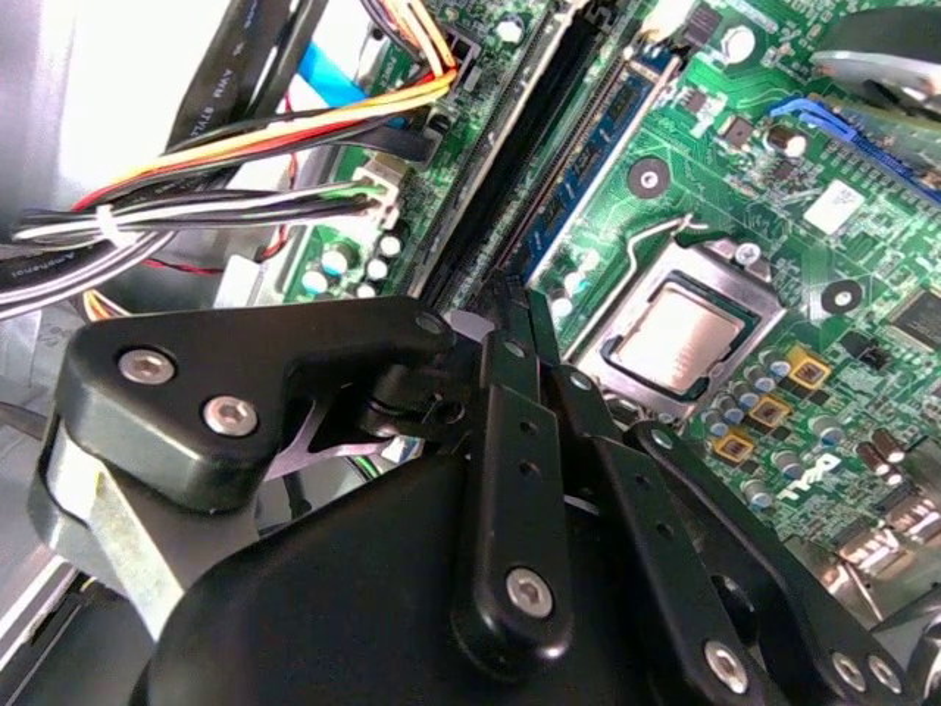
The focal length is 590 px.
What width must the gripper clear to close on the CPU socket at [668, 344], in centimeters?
5.6
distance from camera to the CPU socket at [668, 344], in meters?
0.188
